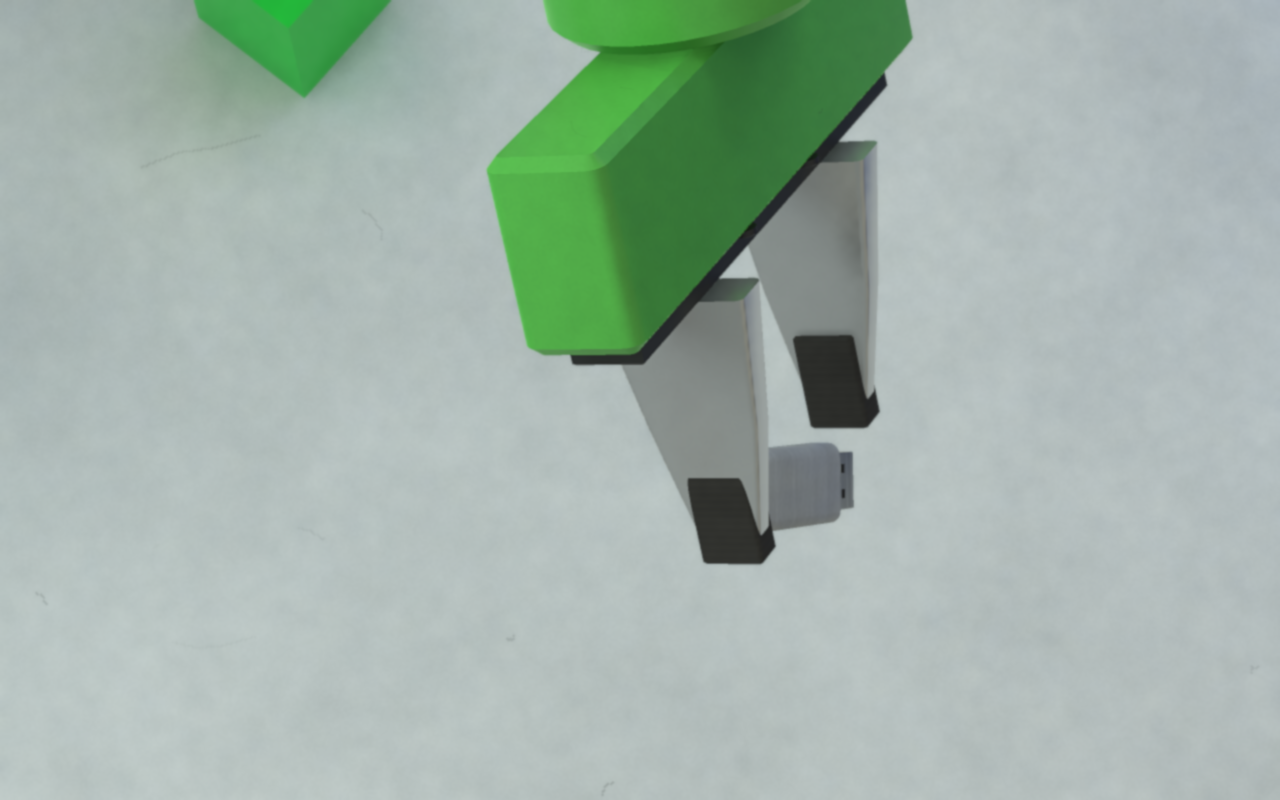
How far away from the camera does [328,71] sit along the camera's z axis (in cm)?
133.9

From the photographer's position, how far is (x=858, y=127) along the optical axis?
1.33m

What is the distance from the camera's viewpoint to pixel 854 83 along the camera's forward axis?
3.285 ft

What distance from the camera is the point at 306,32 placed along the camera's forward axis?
130.3cm

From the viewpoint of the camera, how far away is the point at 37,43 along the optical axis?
1.34 m

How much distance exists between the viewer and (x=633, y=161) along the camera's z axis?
907mm

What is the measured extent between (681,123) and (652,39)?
19mm

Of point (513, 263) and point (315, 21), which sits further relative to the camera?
point (315, 21)

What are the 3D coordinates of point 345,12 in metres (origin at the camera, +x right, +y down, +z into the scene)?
(-0.080, -0.105, 1.319)

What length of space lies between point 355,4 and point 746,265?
128 mm

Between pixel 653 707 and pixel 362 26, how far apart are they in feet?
0.68

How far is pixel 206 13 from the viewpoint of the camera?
133.5 cm

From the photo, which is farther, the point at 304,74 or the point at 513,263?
the point at 304,74

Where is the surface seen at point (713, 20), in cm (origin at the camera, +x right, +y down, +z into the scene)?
(1.4, -7.3, 93.2)

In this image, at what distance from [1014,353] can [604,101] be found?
15.99 inches

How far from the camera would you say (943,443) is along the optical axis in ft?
4.27

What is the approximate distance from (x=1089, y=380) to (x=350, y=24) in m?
0.22

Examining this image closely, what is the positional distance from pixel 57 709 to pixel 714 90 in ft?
1.34

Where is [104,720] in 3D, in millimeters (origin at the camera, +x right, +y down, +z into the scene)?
(-141, 84, 1283)

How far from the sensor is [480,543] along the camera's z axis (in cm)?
129.6

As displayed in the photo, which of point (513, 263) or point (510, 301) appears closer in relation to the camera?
point (513, 263)
